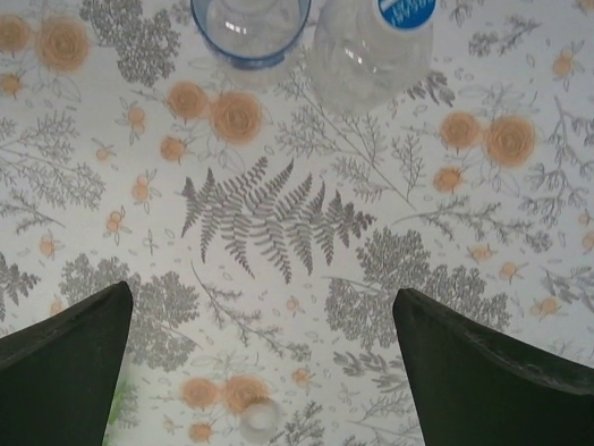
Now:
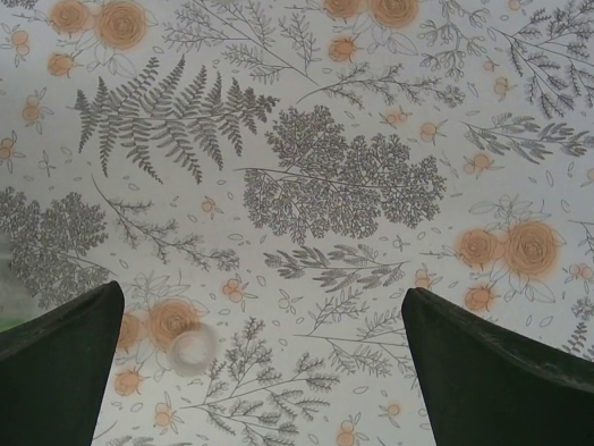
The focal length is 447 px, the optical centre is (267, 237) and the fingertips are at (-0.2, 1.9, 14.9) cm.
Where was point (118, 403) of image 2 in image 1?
out of view
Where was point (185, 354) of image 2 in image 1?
[252, 420]
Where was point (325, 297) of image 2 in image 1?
[379, 396]
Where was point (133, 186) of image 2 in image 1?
[227, 276]
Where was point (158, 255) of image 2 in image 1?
[241, 338]
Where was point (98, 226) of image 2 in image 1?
[191, 305]
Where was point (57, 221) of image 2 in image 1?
[155, 294]
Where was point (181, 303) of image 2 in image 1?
[255, 380]
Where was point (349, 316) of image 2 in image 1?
[396, 413]
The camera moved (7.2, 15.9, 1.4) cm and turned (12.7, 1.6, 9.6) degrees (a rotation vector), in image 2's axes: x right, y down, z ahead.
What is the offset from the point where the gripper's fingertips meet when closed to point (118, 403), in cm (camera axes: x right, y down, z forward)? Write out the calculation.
Match in image 1: out of view, so can't triangulate
Estimated depth ≈ 33.6 cm
Right of the camera = (x - centre x) * depth / focal length = (118 - 267) * 33.6 / 447 = -11.2 cm
Down from the camera = (y - centre y) * depth / focal length = (403 - 237) * 33.6 / 447 = 12.5 cm
Offset = (right, down, depth) - fingertips = (-11.2, 12.5, 33.6) - (-0.2, 1.9, 14.9) = (-11.0, 10.6, 18.7) cm
Would closing now pinch that exact spot? no
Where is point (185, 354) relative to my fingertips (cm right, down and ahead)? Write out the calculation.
Match in image 1: (252, 420)
Lens distortion: small
Without the rotation = (252, 420) rotated by (-12.7, -1.6, -9.6) degrees = (281, 550)
Shift in y = 550 - 354 = 196 px
Pixels from centre = 550 - 237 = 313 px
Depth = (focal length * move down - pixels from centre * move ahead) / shift = (447 * 15.9 - 313 * 1.4) / 196 = (7107.3 - 438.2) / 196 = 6669.1 / 196 = 34.0 cm
Right of the camera = (x - centre x) * depth / focal length = (185 - 267) * 34.0 / 447 = -6.2 cm
Down from the camera = (y - centre y) * depth / focal length = (354 - 237) * 34.0 / 447 = 8.9 cm
Offset = (right, down, depth) - fingertips = (-6.2, 8.9, 34.0) - (-0.2, 1.9, 14.9) = (-6.0, 7.0, 19.1) cm
Would closing now pinch that exact spot? no
